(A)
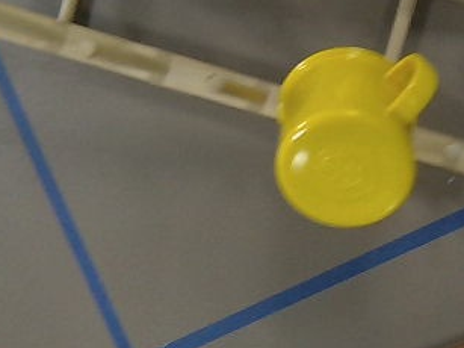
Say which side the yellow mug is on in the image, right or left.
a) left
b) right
b)
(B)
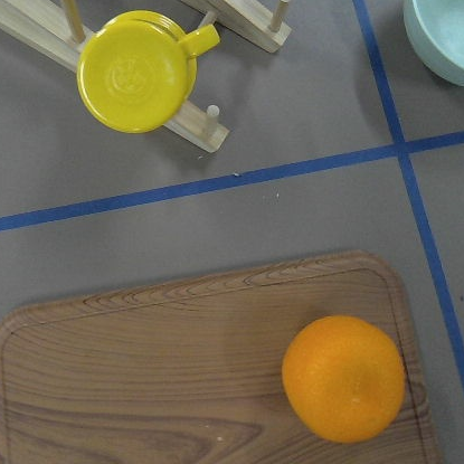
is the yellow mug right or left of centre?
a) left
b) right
a)
